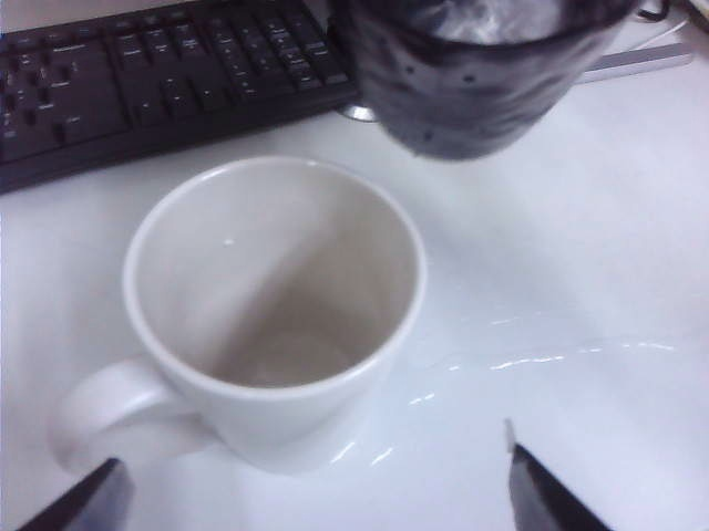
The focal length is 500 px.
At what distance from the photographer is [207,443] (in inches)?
9.14

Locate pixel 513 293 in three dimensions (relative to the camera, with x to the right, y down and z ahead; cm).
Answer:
(8.7, 1.6, 29.3)

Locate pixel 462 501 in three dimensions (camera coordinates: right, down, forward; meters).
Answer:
(0.044, 0.106, 0.228)

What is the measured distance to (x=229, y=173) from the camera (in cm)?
16.2

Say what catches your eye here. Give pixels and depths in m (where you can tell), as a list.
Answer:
- keyboard (132,79): 0.328 m
- black cup (476,79)
- white cup (277,310): 0.231 m

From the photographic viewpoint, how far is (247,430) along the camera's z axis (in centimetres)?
15.0

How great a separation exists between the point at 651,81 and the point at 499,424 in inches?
13.38

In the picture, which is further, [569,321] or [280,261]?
[569,321]

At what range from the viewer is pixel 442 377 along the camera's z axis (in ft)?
0.854

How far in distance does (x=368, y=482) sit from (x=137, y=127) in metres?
0.241

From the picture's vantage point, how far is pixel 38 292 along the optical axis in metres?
0.267

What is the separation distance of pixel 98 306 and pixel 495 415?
0.213 meters

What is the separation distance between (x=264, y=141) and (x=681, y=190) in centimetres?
29.2

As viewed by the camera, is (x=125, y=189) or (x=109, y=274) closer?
(x=109, y=274)

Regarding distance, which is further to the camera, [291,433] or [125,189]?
[125,189]

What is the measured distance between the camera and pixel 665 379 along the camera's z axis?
0.270 meters

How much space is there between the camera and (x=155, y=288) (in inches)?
5.93

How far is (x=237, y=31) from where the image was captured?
0.363 meters
